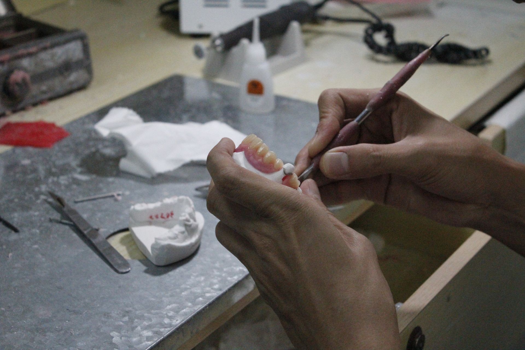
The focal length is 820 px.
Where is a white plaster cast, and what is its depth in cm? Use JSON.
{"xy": [166, 229], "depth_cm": 75.2}
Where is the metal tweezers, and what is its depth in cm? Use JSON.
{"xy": [94, 237], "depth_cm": 74.8}
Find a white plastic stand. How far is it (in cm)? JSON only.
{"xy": [276, 61], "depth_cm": 111.8}
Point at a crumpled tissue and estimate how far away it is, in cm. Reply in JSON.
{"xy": [162, 140], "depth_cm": 86.3}
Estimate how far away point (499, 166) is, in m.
0.763
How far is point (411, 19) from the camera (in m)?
1.330
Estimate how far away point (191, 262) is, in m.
0.731
